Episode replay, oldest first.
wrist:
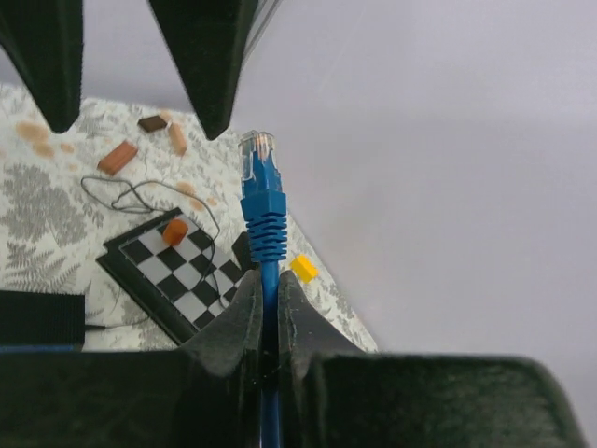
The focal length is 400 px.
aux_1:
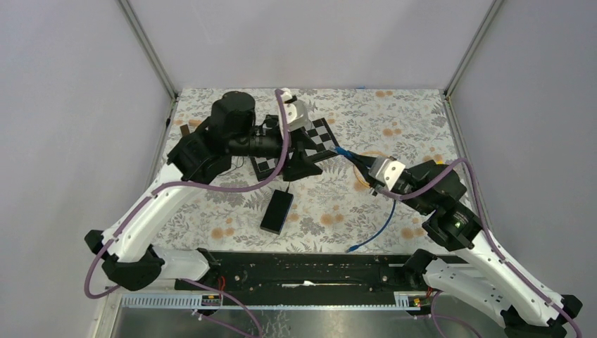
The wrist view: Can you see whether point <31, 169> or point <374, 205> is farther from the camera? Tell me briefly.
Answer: I'd go with point <374, 205>.
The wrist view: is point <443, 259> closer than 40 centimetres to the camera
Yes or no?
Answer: no
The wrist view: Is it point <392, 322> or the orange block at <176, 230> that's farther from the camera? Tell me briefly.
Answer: Probably point <392, 322>.
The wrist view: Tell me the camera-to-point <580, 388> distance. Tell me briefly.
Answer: 59.3 centimetres from the camera.
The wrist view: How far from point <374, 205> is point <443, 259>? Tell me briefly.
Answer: approx 16.0 centimetres
